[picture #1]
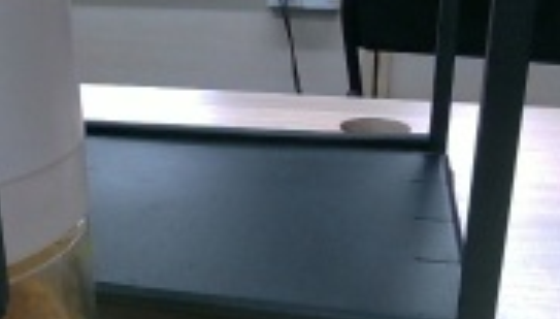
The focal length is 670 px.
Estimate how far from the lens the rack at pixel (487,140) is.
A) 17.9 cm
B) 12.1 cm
A

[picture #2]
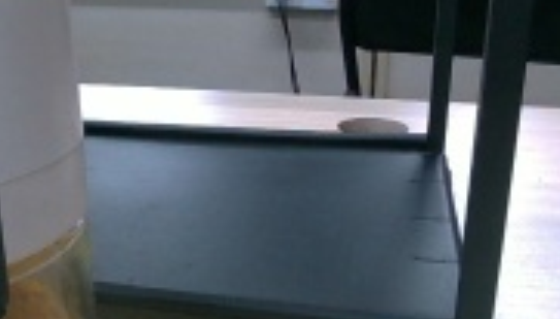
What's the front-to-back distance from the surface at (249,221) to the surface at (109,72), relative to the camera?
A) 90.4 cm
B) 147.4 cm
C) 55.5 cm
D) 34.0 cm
B

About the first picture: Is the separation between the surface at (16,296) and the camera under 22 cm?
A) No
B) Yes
B

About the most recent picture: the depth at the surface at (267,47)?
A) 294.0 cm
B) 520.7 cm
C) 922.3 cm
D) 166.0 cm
D

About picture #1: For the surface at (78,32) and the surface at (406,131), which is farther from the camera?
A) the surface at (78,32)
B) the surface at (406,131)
A

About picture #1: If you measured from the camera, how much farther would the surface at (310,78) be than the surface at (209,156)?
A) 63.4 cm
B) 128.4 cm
B

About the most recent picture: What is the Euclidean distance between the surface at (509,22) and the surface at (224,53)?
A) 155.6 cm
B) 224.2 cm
A

